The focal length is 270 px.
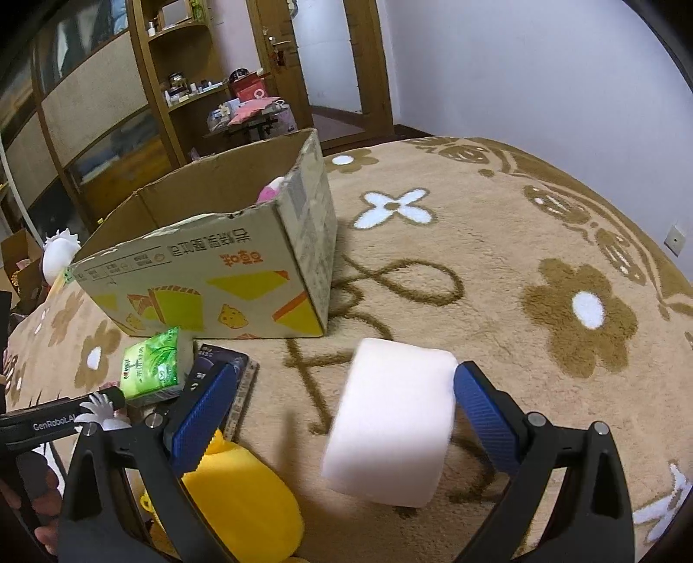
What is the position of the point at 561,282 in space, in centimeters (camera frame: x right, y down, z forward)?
(18.4, -0.4, 17.3)

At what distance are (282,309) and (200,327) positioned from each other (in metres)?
0.082

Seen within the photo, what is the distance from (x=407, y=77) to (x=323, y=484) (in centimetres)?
217.9

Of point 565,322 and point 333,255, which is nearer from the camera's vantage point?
point 565,322

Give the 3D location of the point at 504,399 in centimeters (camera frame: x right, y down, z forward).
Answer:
(5.6, 3.9, 7.6)

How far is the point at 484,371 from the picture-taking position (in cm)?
14.8

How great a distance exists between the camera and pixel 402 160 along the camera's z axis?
0.379m

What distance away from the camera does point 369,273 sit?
0.738 ft

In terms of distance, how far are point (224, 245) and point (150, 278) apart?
0.254 feet

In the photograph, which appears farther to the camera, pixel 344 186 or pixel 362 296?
pixel 344 186

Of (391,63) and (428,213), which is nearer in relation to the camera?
(428,213)

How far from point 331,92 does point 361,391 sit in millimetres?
2103

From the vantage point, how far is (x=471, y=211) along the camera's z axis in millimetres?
254

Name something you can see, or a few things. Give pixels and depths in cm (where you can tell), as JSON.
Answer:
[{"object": "green tissue pack", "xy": [152, 364], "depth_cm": 16.4}, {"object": "cardboard box", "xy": [217, 277], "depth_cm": 14.9}, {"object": "white foam block", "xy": [394, 429], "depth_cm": 10.4}, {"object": "dark small box", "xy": [225, 360]}]

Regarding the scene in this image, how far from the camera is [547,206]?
247 millimetres

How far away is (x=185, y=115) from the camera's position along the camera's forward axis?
1.022 m

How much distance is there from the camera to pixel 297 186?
0.146 m

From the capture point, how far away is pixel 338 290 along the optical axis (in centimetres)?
22.0
